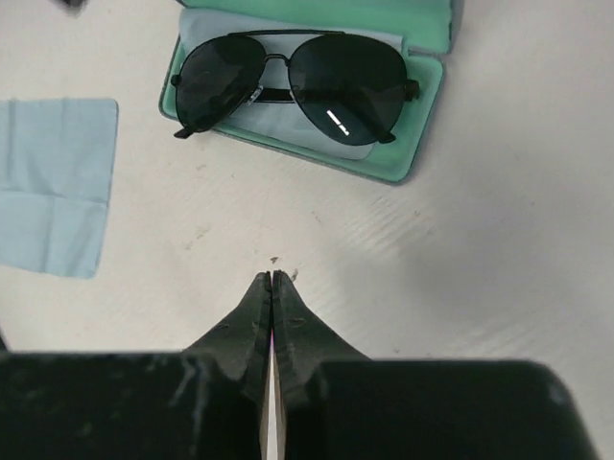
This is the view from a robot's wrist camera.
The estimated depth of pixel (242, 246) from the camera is 0.255 m.
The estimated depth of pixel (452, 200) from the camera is 0.223 m.
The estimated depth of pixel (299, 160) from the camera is 0.246 m.
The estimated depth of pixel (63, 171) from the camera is 0.296 m.
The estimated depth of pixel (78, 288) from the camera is 0.290 m.
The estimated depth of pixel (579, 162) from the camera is 0.207 m.
